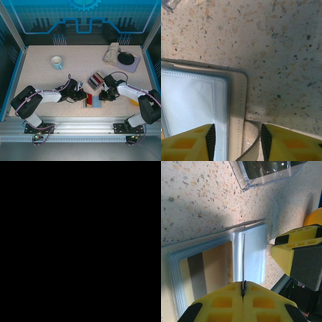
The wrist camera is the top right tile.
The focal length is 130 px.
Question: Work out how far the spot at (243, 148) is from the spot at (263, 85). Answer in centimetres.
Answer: 6.9

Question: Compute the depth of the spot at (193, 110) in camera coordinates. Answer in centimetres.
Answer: 11.5

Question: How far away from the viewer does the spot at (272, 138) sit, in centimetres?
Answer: 6.9

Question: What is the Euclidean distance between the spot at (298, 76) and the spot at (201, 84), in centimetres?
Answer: 7.1

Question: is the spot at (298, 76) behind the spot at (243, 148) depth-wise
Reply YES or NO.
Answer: NO

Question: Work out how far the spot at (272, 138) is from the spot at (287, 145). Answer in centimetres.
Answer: 0.9

